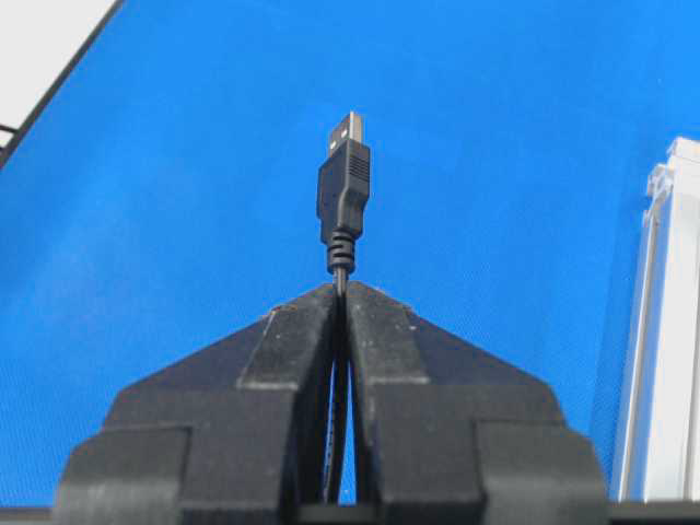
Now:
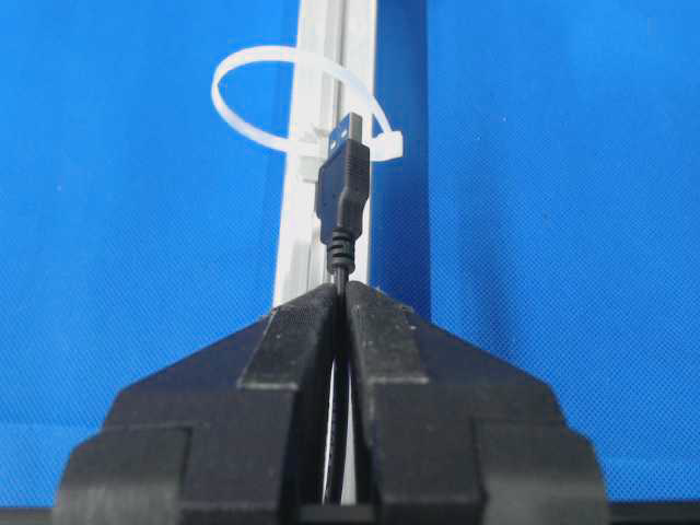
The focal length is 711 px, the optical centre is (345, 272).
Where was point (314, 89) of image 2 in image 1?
[671, 483]
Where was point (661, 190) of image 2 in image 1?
out of view
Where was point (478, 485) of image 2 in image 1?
on the gripper
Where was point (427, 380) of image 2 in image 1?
on the gripper
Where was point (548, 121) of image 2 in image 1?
out of view
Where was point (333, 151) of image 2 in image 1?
moved
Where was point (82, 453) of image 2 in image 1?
on the gripper
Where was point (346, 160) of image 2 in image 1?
moved
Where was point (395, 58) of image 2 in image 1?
out of view
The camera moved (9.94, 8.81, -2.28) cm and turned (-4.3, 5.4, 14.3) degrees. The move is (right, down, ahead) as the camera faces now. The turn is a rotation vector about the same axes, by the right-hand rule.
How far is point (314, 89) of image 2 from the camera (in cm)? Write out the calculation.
Match in image 1: (671, 483)
Lens distortion: small
With the camera's turn undone = (671, 483) rotated by (4.3, -5.4, -14.3) degrees = (622, 346)
Parallax in x = 622 − 314 = 308 px
Pixels from centre = 622 − 345 = 277 px
Depth = (focal length × move right − pixels from centre × move ahead) ÷ parallax = (711 × 9.94 − 277 × (-2.28)) ÷ 308 = (7067.34 − (-631.56)) ÷ 308 = 7698.9 ÷ 308 = 25.0 cm
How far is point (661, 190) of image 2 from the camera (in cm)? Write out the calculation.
Match in image 1: out of view, so can't triangulate
Depth ≈ 27.0 cm
